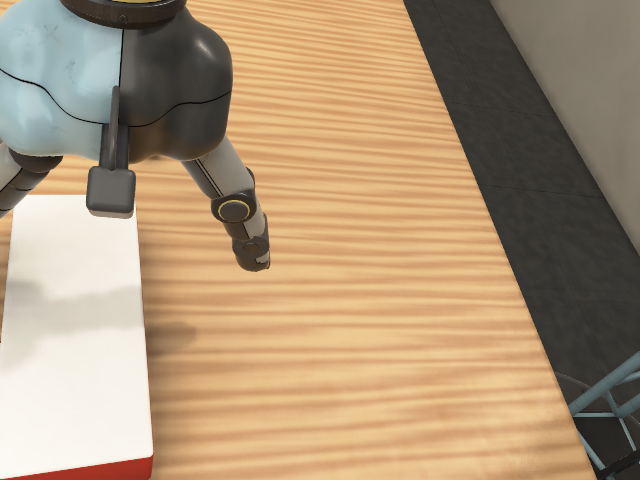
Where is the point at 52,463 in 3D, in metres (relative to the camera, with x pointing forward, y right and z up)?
(0.338, -0.154, -0.129)

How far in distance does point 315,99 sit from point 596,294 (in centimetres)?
137.9

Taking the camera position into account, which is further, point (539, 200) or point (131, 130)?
point (539, 200)

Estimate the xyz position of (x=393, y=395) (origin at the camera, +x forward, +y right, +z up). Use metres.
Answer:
(0.475, 0.060, -0.126)

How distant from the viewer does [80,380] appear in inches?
14.67

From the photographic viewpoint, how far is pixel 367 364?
0.488 metres

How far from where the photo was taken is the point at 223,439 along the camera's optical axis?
1.368ft

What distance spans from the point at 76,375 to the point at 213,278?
0.154 meters

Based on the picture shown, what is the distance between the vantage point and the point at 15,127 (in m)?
0.265

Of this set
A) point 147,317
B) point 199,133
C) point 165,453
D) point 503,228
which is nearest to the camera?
point 199,133

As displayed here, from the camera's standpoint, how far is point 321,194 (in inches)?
23.86

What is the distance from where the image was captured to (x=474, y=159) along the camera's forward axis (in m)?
2.044

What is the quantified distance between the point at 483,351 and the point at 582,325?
4.219 feet

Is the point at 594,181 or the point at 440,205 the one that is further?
the point at 594,181

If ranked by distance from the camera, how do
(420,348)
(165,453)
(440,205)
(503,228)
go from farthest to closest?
(503,228) > (440,205) > (420,348) > (165,453)

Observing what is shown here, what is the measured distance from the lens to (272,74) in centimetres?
72.2

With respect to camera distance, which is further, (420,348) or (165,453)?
(420,348)

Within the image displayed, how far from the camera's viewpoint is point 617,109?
206.9 centimetres

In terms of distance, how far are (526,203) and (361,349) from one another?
1616mm

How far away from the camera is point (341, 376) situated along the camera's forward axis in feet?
1.555

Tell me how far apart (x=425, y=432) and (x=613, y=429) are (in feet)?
2.514

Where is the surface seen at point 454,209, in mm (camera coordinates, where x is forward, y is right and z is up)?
(644, 148, 34)

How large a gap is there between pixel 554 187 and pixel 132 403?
195.3cm
